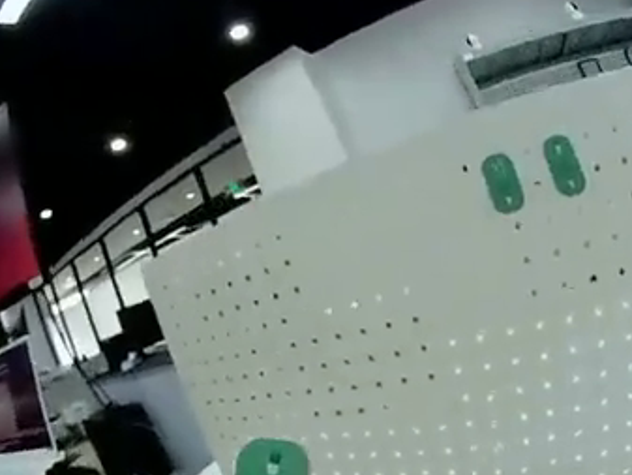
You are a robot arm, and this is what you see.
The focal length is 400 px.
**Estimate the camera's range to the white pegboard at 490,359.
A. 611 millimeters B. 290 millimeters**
B

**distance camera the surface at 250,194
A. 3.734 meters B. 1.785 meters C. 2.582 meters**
A

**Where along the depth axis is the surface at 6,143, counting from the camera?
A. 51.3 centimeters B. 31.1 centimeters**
A

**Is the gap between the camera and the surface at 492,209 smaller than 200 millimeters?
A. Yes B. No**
B

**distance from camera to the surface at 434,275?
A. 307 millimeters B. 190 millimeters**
A

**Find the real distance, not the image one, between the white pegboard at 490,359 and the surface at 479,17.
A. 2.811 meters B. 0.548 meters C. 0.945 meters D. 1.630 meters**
A

